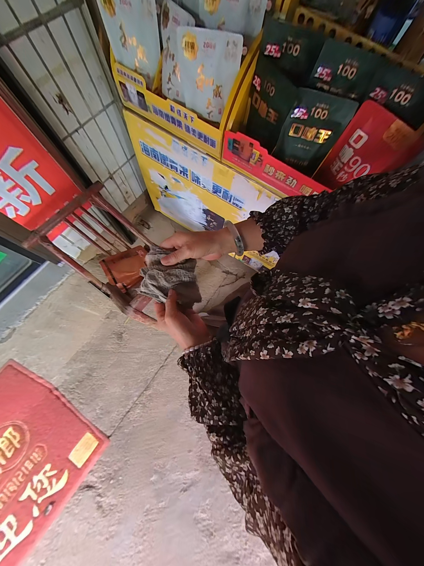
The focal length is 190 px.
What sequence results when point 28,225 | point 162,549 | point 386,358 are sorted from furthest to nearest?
point 162,549
point 28,225
point 386,358

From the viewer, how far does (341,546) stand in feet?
0.302

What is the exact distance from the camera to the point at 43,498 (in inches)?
36.86

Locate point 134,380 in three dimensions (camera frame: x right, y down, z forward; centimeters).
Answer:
(-45.4, 56.8, 109.4)

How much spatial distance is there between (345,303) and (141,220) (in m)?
1.362

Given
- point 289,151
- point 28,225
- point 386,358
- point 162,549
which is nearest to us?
point 386,358

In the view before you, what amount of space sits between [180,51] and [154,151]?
15.02 inches

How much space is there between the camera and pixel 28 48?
0.504 meters

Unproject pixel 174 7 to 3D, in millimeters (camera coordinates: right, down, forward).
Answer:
(-91, -670, 455)

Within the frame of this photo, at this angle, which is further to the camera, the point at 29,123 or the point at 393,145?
the point at 29,123

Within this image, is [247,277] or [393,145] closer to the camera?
[393,145]

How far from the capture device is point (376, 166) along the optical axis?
45.8cm

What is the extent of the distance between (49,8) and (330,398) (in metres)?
1.012

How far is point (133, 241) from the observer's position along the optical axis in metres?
1.303

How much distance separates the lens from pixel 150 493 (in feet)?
3.159

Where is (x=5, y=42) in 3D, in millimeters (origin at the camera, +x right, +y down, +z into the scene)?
(-523, -609, 473)

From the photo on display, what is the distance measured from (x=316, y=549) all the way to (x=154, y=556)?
1.505 m

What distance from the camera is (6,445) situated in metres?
0.975

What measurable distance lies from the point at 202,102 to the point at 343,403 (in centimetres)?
78.2

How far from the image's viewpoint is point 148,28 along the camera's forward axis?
20.29 inches

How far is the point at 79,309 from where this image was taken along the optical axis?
3.688 ft

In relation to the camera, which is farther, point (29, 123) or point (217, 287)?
point (217, 287)

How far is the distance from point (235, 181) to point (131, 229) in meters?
0.516
